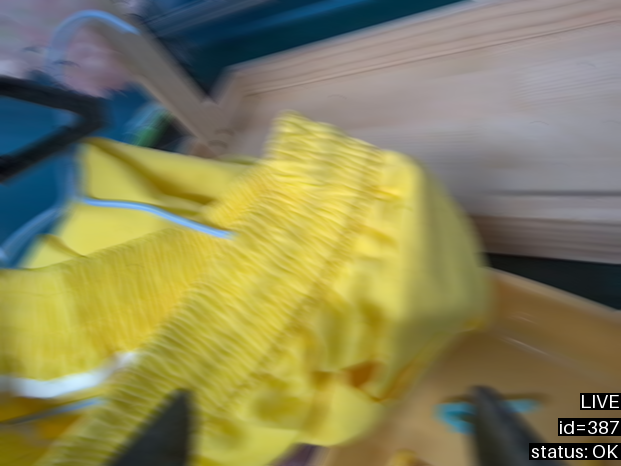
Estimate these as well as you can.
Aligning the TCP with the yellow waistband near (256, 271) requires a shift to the left.
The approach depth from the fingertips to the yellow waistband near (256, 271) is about 6.7 cm.
